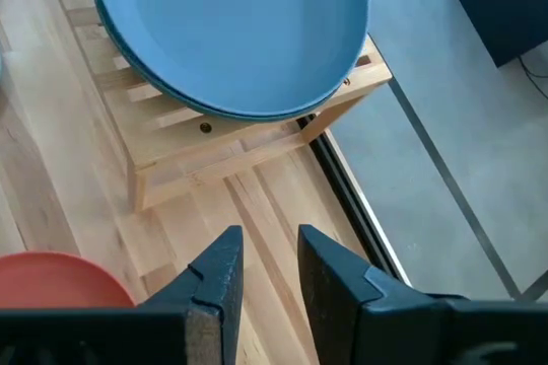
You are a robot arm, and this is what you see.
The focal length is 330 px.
Input: Is the red plate @ [28, 279] on the left or right of the gripper as seen in the photo?
Output: left
Input: Lateral shift needed to align the end effector with the blue plate @ [252, 59]?
Output: left 3 mm
Input: Given the gripper's current pointing direction, how far ahead of the fingertips is the blue plate @ [252, 59]?
Output: 168 mm
Input: In the wrist camera, up or down from the end effector centerline, how far is the red plate @ [28, 279]?
Output: down 139 mm
Input: What's the remaining forward stroke to the red plate @ [28, 279]?
Output: 162 mm
